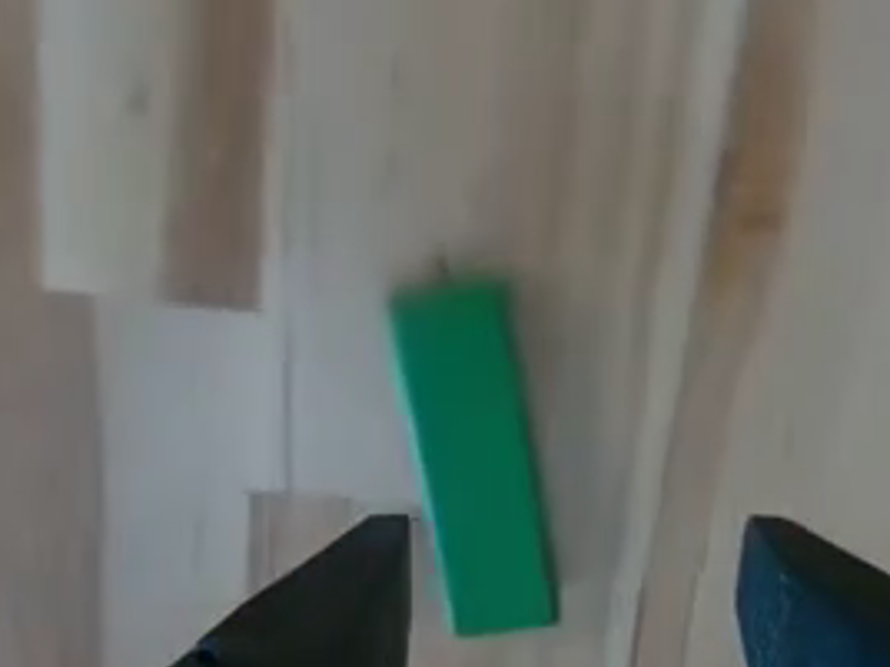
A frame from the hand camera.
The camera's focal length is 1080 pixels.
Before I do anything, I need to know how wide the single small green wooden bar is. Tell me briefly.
Roughly 0.026 m.
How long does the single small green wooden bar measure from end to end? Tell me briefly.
Roughly 0.080 m at its longest.
